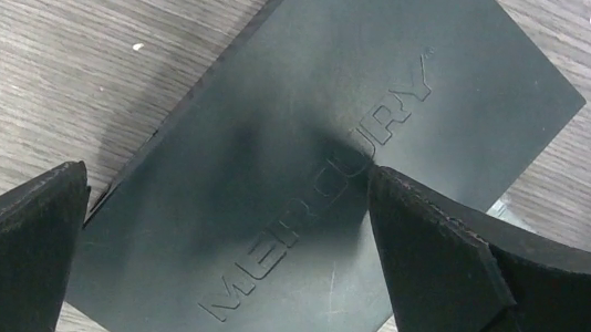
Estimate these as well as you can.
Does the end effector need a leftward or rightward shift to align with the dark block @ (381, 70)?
Right.
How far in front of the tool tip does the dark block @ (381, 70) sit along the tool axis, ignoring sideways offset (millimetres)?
24 millimetres.
